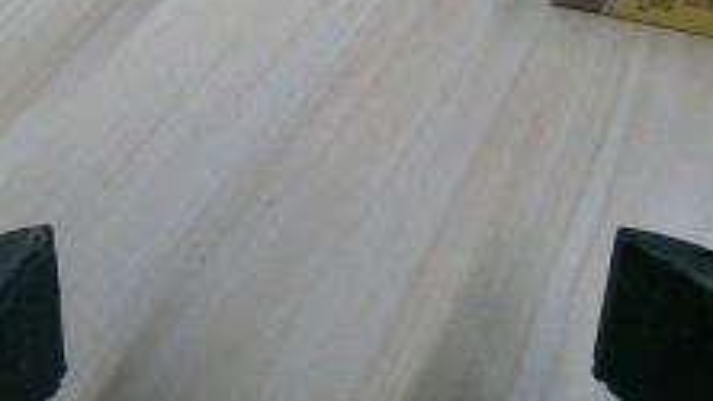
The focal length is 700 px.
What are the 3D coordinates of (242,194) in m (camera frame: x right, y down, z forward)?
(-0.022, -0.001, 0.134)

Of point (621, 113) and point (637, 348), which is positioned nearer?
point (637, 348)

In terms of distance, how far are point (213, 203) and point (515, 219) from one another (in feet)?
0.192

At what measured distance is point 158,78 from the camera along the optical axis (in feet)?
0.470

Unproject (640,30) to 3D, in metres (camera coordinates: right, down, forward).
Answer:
(0.064, -0.039, 0.170)

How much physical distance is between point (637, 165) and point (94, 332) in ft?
0.369

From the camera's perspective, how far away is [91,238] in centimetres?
12.5

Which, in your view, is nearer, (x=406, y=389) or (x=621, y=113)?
(x=406, y=389)

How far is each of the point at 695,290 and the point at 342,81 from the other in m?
0.086

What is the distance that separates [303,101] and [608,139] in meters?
0.064

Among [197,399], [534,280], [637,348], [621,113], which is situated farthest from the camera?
[621,113]

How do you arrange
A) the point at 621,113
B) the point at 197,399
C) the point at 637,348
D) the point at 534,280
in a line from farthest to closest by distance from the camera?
the point at 621,113, the point at 534,280, the point at 197,399, the point at 637,348

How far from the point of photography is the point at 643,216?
14.6cm

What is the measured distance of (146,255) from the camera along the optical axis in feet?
0.410

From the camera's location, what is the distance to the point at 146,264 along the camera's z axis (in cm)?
12.4

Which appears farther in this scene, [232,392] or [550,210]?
[550,210]

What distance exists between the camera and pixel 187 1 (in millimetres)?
154

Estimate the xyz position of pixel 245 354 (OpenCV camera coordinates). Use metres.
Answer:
(-0.019, 0.027, 0.119)

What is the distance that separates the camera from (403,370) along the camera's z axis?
12.3 cm

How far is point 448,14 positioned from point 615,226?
5.9cm

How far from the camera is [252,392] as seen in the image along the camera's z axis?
0.117 m

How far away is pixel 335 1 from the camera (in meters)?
0.160
